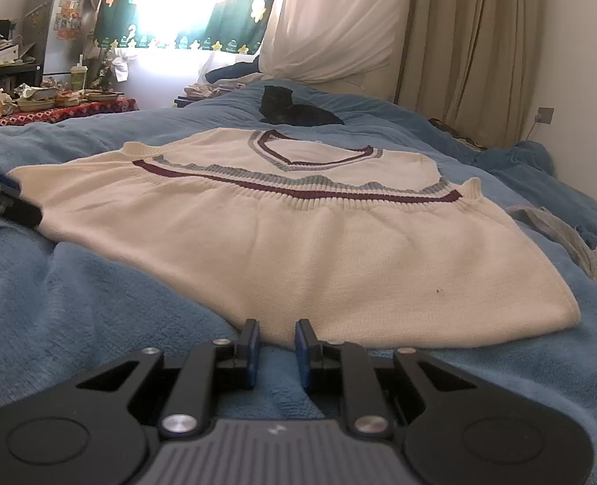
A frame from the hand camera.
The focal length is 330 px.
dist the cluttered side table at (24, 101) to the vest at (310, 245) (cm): 148
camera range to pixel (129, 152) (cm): 34
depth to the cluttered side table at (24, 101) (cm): 89
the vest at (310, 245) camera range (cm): 16
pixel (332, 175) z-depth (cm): 31
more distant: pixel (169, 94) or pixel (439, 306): pixel (169, 94)
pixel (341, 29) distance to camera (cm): 158
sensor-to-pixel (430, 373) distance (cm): 7
